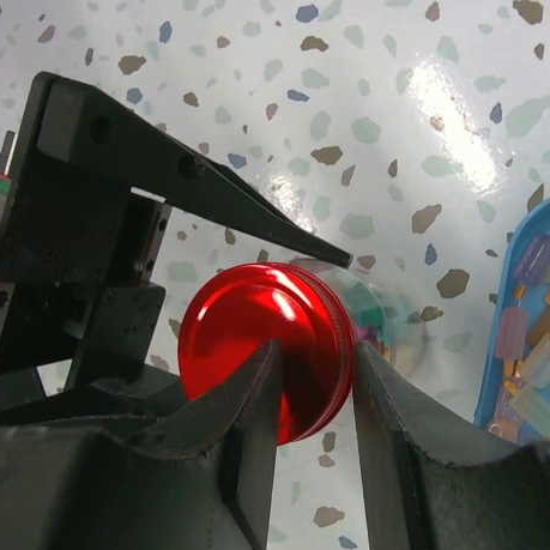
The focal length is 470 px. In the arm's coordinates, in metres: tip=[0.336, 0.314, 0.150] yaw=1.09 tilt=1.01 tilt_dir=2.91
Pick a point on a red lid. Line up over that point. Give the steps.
Red lid: pixel (253, 304)
Spot straight below the gripper: (318, 351)
Gap right in the picture ≈ -0.023 m
Gap up in the picture ≈ 0.015 m
Picture right, in the arm's axes = (cos(yaw), sin(yaw)) = (cos(1.09), sin(1.09)) = (0.462, 0.887)
Picture up, in the arm's axes = (-sin(yaw), cos(yaw)) = (-0.887, 0.462)
Move = gap right × picture right + gap up × picture up = -0.023 × (0.462, 0.887) + 0.015 × (-0.887, 0.462) = (-0.024, -0.013) m
Goal = tip + move = (0.336, 0.314) + (-0.024, -0.013) = (0.312, 0.301) m
Distance to move = √((-0.024)² + (-0.013)²) = 0.027 m
Lined up before moving (within 0.02 m)? 0.027 ≥ 0.02, so no
